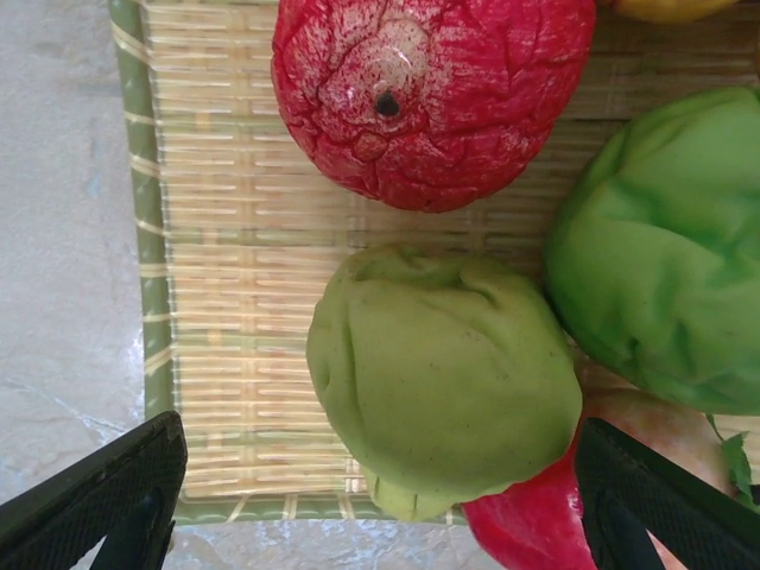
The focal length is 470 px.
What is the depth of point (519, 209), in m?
0.14
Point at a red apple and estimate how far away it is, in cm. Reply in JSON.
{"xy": [420, 103], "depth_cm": 8.0}
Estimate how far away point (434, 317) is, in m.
0.10
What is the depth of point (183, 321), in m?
0.15
